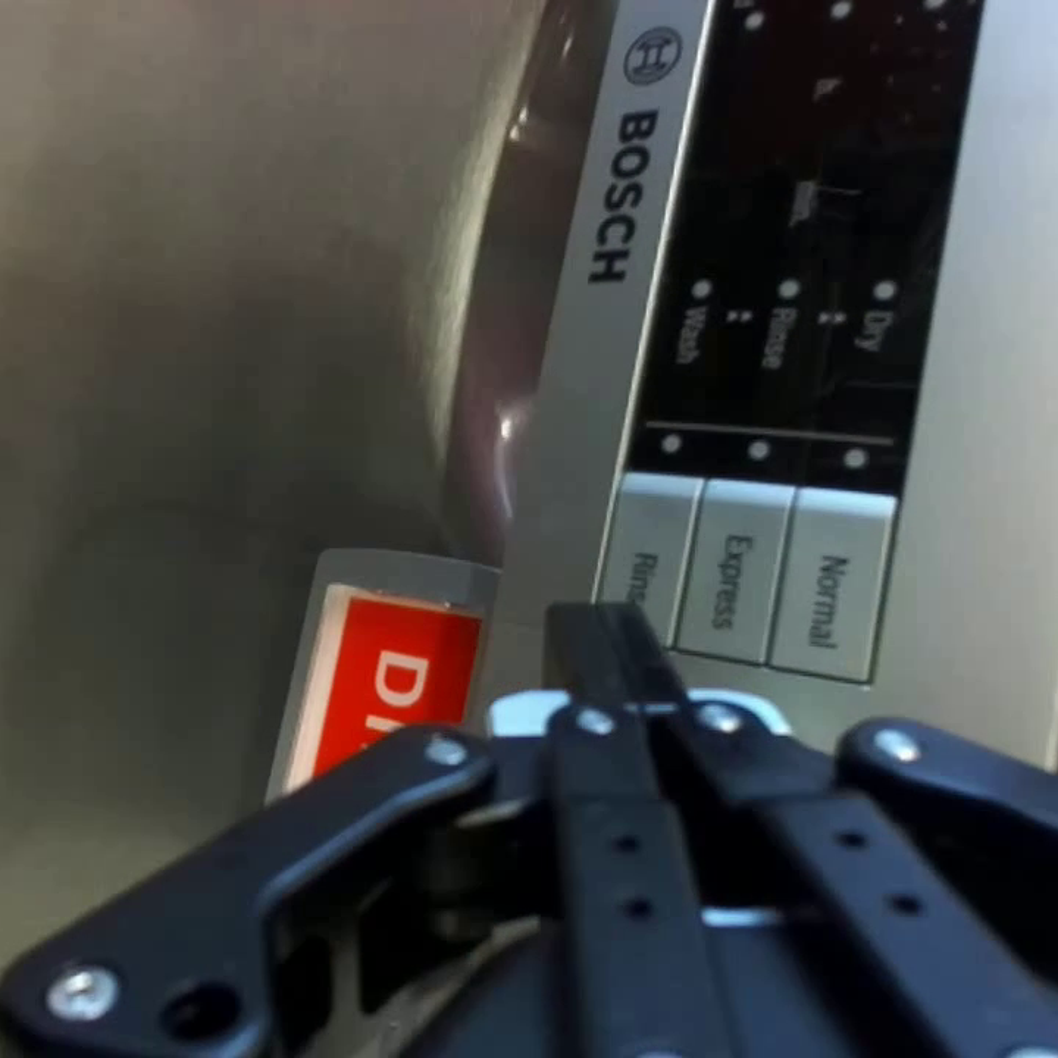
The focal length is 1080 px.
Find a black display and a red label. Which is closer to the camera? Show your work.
Black display: pixel (794, 299), depth ≈ 19.0 cm
Red label: pixel (409, 644), depth ≈ 23.2 cm
Comparison: 19.0 < 23.2
Closer to the camera: black display
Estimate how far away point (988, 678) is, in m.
0.162
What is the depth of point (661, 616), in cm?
18.8
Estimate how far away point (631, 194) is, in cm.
21.1
